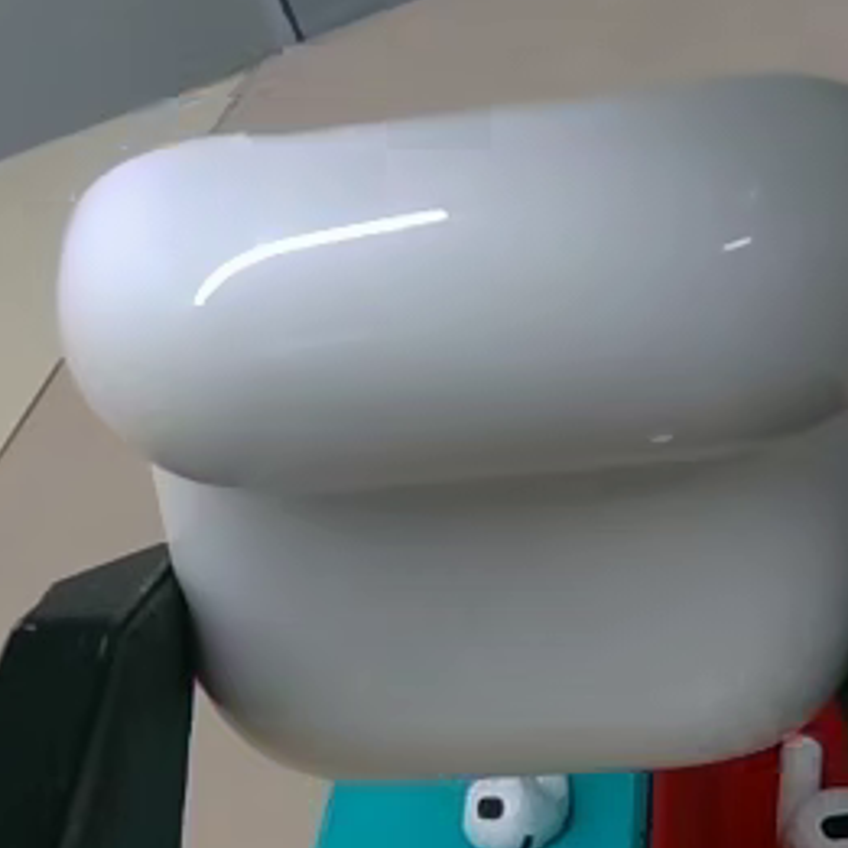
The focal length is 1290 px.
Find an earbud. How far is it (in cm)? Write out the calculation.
Pixel: (511, 813)
Endpoints: (466, 817), (566, 817)
Span in the image = 566 - 466 = 100 px
Physical span ≈ 1.7 cm
Distance = focal length · physical span / span in the image = 1290 · 1.7 / 100 = 21.9 cm
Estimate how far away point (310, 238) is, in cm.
7.1
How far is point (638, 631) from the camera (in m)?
0.088
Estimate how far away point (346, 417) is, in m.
0.072
